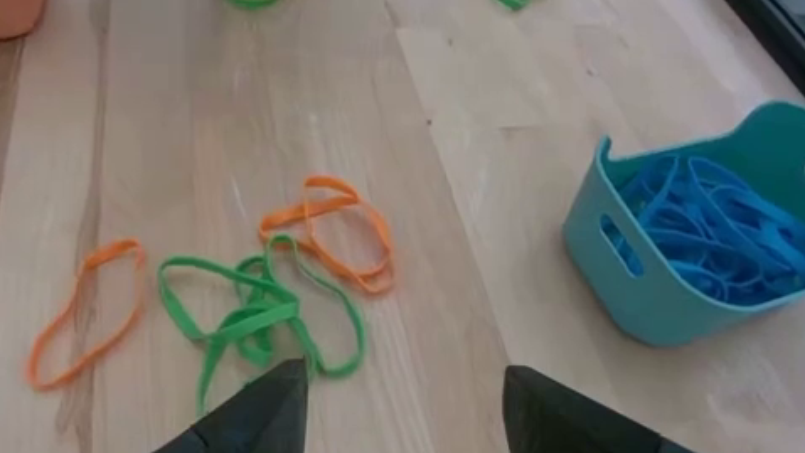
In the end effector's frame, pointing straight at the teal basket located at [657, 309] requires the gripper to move down.
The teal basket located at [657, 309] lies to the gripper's right.
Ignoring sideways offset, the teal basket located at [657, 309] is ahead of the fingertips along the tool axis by 13.0cm.
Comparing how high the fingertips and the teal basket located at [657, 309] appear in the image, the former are lower.
